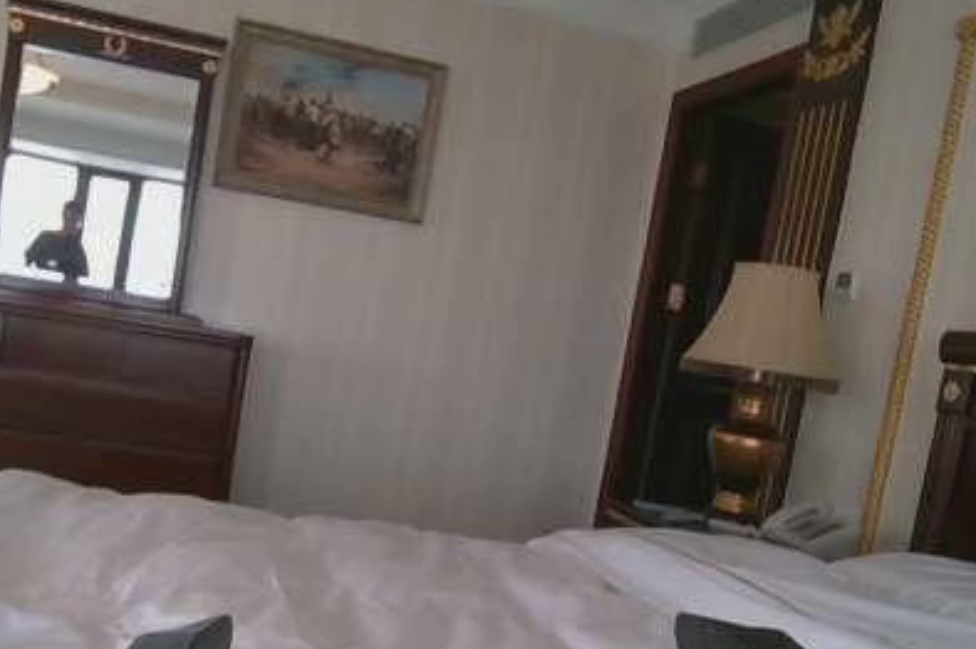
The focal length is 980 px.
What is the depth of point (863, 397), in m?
2.651
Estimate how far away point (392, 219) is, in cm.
370.5
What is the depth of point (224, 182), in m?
3.531
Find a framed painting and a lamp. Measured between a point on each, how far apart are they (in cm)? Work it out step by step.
Framed painting: pixel (330, 120), depth ≈ 359.5 cm
Lamp: pixel (764, 343), depth ≈ 260.0 cm
Gap in the image plane ≈ 151.7 cm
Depth gap = 359.5 - 260.0 = 99.5 cm
Total distance = √(gap in the image plane² + depth gap²) = √(151.7² + 99.5²) = 181.4 cm
